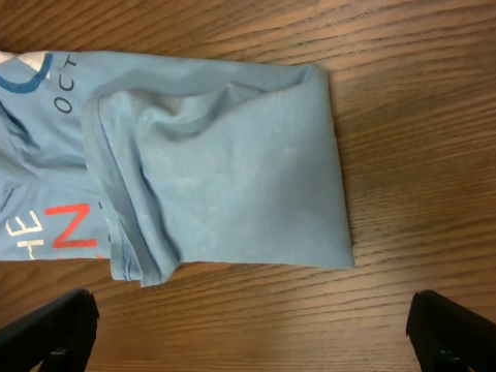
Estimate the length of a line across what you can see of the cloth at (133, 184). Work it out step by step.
Actual size ≈ 17.4 cm
Opposite edges: (124, 279), (146, 55)
Size in the image = sqrt((146 - 124)^2 + (279 - 55)^2) = 225 px
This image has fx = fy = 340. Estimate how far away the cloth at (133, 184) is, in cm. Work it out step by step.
Depth = focal length * actual size / size in the image = 340 * 17.4 / 225 = 26.3 cm
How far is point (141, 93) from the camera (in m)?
0.24
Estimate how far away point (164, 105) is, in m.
0.23
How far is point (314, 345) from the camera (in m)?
0.29
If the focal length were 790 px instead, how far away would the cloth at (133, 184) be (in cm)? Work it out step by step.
Depth = focal length * actual size / size in the image = 790 * 17.4 / 225 = 61.1 cm
